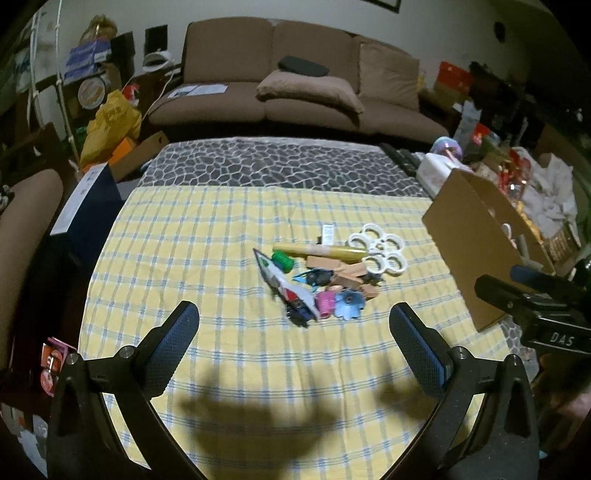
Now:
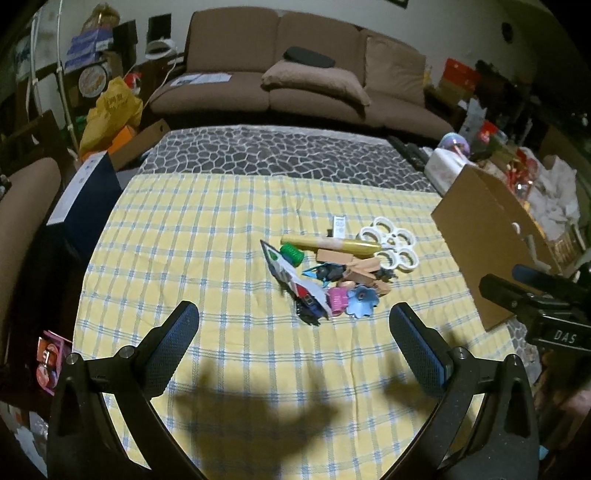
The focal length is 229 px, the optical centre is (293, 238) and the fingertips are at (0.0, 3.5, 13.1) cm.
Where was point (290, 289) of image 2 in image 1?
[280, 294]
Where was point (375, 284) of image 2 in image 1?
[362, 287]
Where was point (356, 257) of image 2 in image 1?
[344, 262]
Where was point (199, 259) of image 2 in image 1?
[196, 267]
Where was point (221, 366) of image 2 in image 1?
[216, 366]
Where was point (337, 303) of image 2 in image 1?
[325, 306]
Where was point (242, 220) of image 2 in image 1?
[236, 230]
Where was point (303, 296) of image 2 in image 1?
[293, 300]
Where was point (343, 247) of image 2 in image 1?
[331, 253]
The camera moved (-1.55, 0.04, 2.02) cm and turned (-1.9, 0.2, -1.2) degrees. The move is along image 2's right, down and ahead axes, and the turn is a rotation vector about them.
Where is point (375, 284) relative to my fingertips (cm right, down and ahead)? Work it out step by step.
Same point in image 1: (362, 287)
Lens distortion: too large to triangulate
Depth by eye ≈ 28.0 cm
Right of the camera ≈ 10.7 cm
Down from the camera ≈ 5.9 cm
From the fingertips = (right, down, depth) - fingertips = (10.7, 5.9, 28.0) - (0.0, 3.5, 13.1) = (10.7, 2.4, 14.9) cm
Between the fingers? no
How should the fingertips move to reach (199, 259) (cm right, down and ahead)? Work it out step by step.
Same point in image 1: (196, 267)
Lens distortion: small
Without the rotation = (196, 267) rotated by (1.9, -0.2, 1.2) degrees = (195, 257)
Disparity in x = 195 - 199 = -4 px, too small to triangulate
Depth by eye ≈ 30.0 cm
Right of the camera ≈ -13.1 cm
Down from the camera ≈ 2.9 cm
From the fingertips = (right, down, depth) - fingertips = (-13.1, 2.9, 30.0) - (0.0, 3.5, 13.1) = (-13.1, -0.6, 16.9) cm
Between the fingers? no
